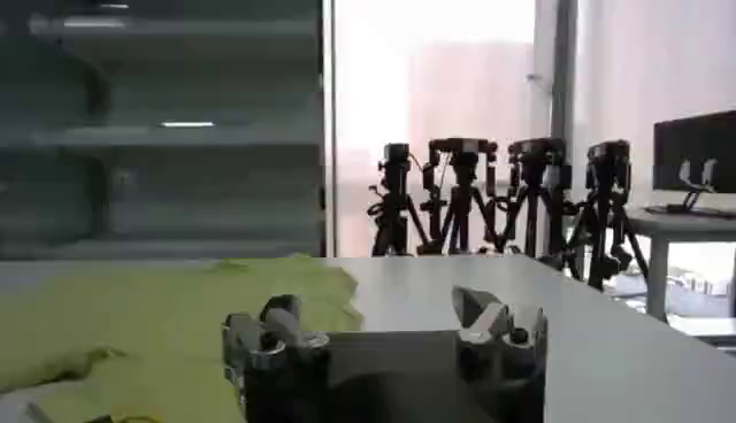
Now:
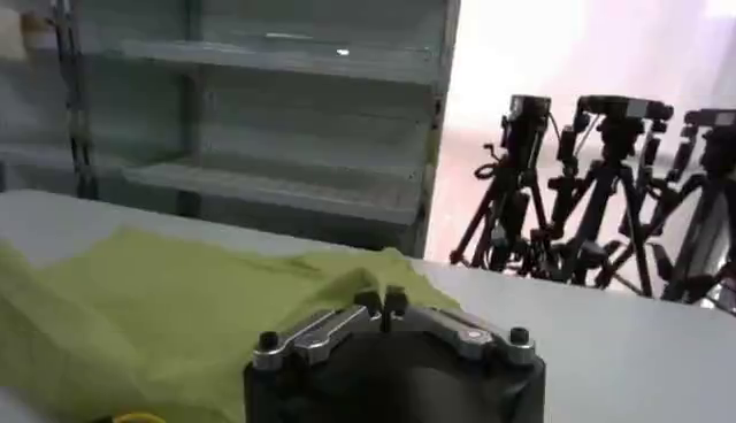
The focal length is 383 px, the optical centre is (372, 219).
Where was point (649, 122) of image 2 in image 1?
[483, 155]
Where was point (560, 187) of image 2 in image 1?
[431, 209]
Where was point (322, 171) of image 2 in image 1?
[235, 230]
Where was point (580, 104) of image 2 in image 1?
[430, 145]
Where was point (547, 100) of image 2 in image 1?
[406, 145]
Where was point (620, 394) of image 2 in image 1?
[438, 289]
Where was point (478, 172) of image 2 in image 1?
[370, 211]
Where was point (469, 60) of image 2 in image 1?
[349, 125]
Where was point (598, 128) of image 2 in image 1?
[450, 163]
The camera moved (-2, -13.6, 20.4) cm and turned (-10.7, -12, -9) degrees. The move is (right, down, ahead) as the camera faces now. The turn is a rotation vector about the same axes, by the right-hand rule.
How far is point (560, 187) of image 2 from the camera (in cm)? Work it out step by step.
Same point in image 1: (431, 209)
Lens distortion: small
Corrected for the turn = (431, 209) rotated by (10.7, 12, 9) degrees = (526, 150)
Shift in y = 150 - 187 = -37 px
Pixels from centre = 150 - 219 = -69 px
Depth = (focal length · move down - pixels from centre · move ahead) / shift = (383 · (-13.6) - (-69) · 20.4) / (-37) = (-5208.8 - (-1407.6)) / (-37) = -3801.2 / (-37) = 102.7 cm
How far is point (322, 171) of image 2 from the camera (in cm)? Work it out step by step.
Same point in image 1: (235, 230)
Lens distortion: small
Corrected for the turn = (235, 230) rotated by (10.7, 12, 9) degrees = (324, 144)
Shift in y = 144 - 171 = -27 px
Pixels from centre = 144 - 219 = -75 px
Depth = (focal length · move down - pixels from centre · move ahead) / shift = (383 · (-13.6) - (-75) · 20.4) / (-27) = (-5208.8 - (-1530)) / (-27) = -3678.8 / (-27) = 136.3 cm
